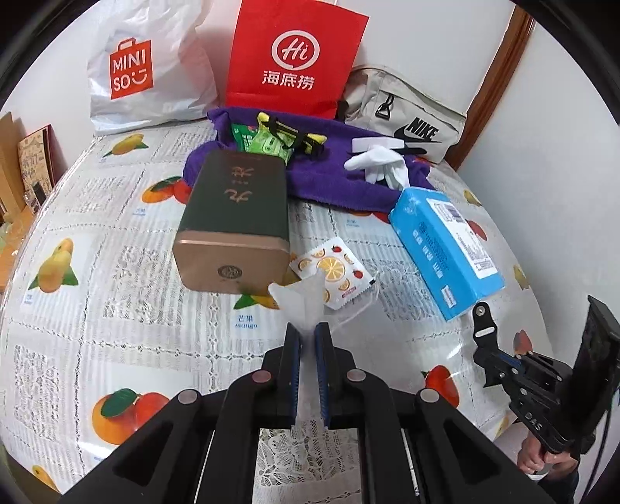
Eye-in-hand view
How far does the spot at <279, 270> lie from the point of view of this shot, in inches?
6.7 in
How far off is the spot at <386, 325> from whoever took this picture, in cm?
20.9 cm
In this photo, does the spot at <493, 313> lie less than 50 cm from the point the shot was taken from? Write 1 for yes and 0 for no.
1
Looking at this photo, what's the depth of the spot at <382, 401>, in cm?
6.1 cm
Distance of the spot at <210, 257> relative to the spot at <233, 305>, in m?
0.051 m
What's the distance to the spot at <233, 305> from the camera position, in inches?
7.2 in
